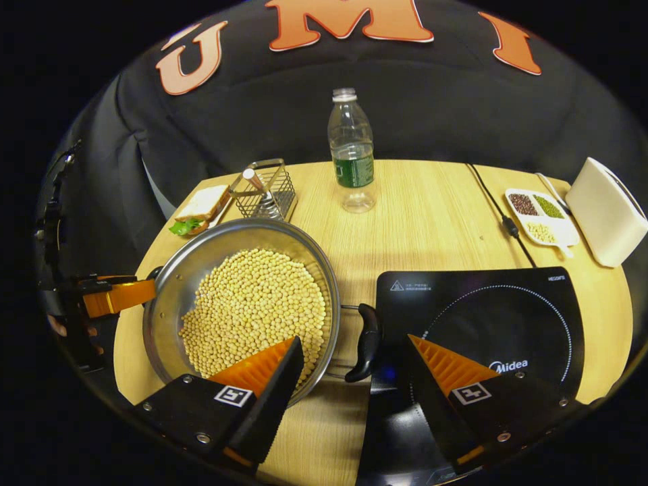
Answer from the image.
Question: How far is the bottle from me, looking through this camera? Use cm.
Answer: Somewhere near 26.1 centimetres.

